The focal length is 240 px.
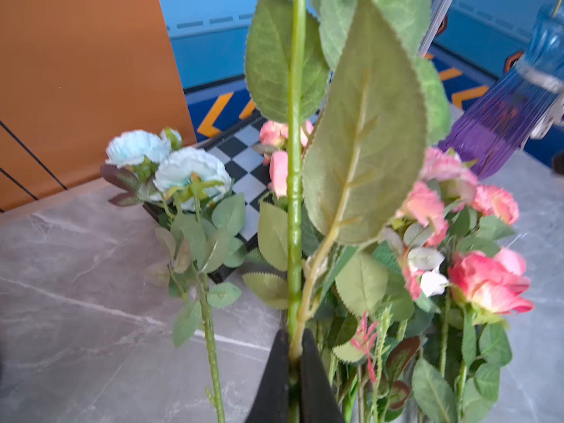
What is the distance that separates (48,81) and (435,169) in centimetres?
44.8

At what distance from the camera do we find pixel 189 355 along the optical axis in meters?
0.25

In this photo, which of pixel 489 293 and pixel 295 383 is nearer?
pixel 295 383

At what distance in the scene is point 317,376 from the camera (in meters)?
0.07

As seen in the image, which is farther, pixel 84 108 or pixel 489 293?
pixel 84 108

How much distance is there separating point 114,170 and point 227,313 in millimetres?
186

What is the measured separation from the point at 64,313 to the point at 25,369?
48 millimetres

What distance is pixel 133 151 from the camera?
0.26m

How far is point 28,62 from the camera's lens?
0.859 ft

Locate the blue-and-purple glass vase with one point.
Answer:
[536, 87]

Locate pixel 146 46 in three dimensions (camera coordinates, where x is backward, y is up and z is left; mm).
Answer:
(-306, 195, 170)

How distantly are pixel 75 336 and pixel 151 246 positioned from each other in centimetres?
10.6

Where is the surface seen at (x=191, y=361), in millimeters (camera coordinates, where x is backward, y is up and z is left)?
(-251, -143, 92)

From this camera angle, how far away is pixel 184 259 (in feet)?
0.71

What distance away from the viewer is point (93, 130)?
0.34 metres

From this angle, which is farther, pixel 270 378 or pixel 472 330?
pixel 472 330

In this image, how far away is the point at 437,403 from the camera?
216mm

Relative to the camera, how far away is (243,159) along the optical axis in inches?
13.82
